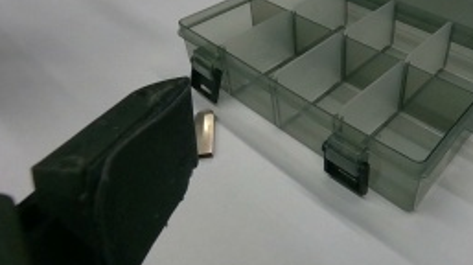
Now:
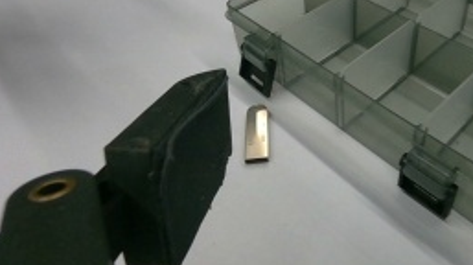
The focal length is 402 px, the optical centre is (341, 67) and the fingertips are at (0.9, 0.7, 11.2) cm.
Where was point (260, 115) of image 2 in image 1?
[207, 119]
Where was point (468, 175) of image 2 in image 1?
[376, 153]
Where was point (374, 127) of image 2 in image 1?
[310, 126]
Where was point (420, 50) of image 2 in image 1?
[350, 59]
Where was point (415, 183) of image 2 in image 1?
[337, 166]
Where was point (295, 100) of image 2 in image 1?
[240, 105]
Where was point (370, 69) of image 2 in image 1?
[303, 73]
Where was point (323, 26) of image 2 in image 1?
[265, 41]
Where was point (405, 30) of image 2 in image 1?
[334, 41]
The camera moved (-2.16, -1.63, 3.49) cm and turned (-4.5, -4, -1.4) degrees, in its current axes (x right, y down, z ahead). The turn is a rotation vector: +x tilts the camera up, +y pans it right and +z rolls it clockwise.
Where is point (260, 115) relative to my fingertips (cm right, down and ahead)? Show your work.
In image 1: (207, 119)
Lens distortion: small
Corrected for the turn = (207, 119) rotated by (4.5, 4, 1.4) degrees = (237, 84)
Shift in y = 84 - 115 = -31 px
Pixels from centre = 84 - 67 = 17 px
Depth = (focal length * move down - pixels from centre * move ahead) / shift = (402 * (-1.63) - 17 * 3.49) / (-31) = (-655.26 - 59.33) / (-31) = -714.59 / (-31) = 23.1 cm
Right of the camera = (x - centre x) * depth / focal length = (260 - 341) * 23.1 / 402 = -4.7 cm
Down from the camera = (y - centre y) * depth / focal length = (115 - 67) * 23.1 / 402 = 2.8 cm
From the fingertips = (right, down, depth) - fingertips = (-4.7, 2.8, 23.1) - (0.9, 0.7, 11.2) = (-5.6, 2.1, 11.9) cm
Between the fingers? no
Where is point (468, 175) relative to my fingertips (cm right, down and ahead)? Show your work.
In image 1: (376, 153)
Lens distortion: small
Corrected for the turn = (376, 153) rotated by (4.5, 4, 1.4) degrees = (402, 122)
Shift in x = 402 - 468 = -66 px
Pixels from centre = 402 - 341 = 61 px
Depth = (focal length * move right - pixels from centre * move ahead) / shift = (402 * (-2.16) - 61 * 3.49) / (-66) = (-868.32 - 212.89) / (-66) = -1081.21 / (-66) = 16.4 cm
Right of the camera = (x - centre x) * depth / focal length = (468 - 341) * 16.4 / 402 = 5.2 cm
Down from the camera = (y - centre y) * depth / focal length = (175 - 67) * 16.4 / 402 = 4.4 cm
From the fingertips = (right, down, depth) - fingertips = (5.2, 4.4, 16.4) - (0.9, 0.7, 11.2) = (4.3, 3.7, 5.2) cm
Between the fingers? no
